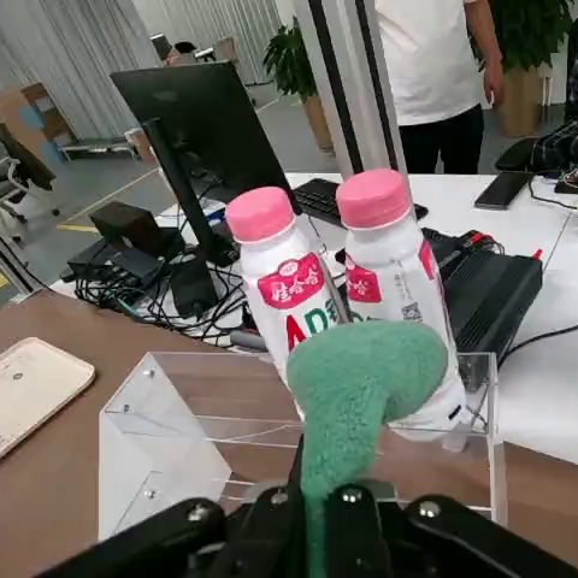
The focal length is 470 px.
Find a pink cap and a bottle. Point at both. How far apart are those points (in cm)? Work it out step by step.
Pink cap: at (372, 199), depth ≈ 24.8 cm
Bottle: at (394, 277), depth ≈ 26.7 cm
Offset in the image plane ≈ 4.3 cm
Depth offset = 26.7 - 24.8 = 1.9 cm
Distance = √(offset in the image plane² + depth offset²) = √(4.3² + 1.9²) = 4.7 cm
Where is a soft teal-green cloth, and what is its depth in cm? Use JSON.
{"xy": [359, 376], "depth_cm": 14.4}
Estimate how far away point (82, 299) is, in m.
1.080
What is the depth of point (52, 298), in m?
1.129
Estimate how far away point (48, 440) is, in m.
0.731
